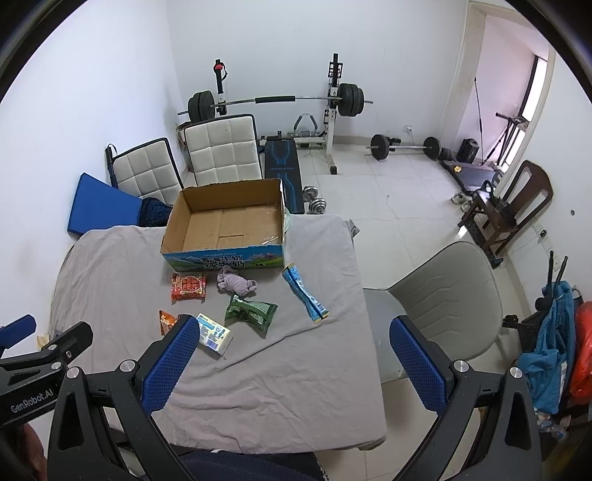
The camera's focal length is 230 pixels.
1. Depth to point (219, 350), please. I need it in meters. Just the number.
0.48
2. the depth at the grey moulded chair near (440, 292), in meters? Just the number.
0.68
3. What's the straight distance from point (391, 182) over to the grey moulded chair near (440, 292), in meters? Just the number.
1.66
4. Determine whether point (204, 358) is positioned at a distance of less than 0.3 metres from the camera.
No.
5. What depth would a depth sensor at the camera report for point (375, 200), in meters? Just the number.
1.88
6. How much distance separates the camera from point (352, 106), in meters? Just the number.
1.63
